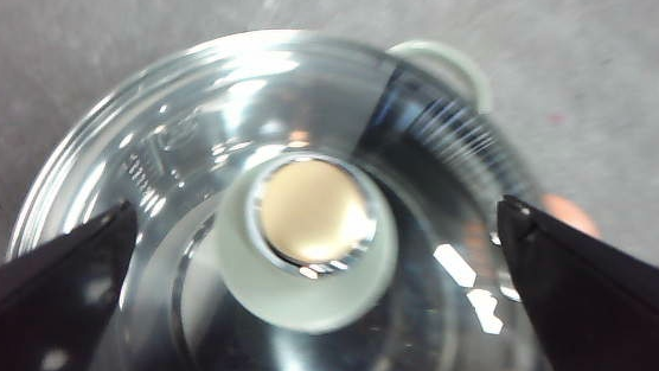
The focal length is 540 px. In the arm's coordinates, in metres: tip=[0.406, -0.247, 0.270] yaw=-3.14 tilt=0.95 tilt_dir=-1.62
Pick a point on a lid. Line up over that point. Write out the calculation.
Lid: at (315, 186)
Where the gripper would land: (302, 297)
Gap right in the image ≈ 0.003 m
Gap up in the image ≈ 0.036 m
Image right, in the arm's axes = (cos(yaw), sin(yaw)) = (cos(-3.14), sin(-3.14)) = (-1.000, -0.002)
Image up, in the arm's axes = (-sin(yaw), cos(yaw)) = (0.002, -1.000)
Move = gap right · image right + gap up · image up = 0.003 · (-1.000, -0.002) + 0.036 · (0.002, -1.000) = (-0.003, -0.036) m
Target = tip + move = (0.406, -0.247) + (-0.003, -0.036) = (0.403, -0.283) m
Distance to move = √((-0.003)² + (-0.036)²) = 0.036 m
Already lined up (within 0.02 m)? 0.036 ≥ 0.02, so no
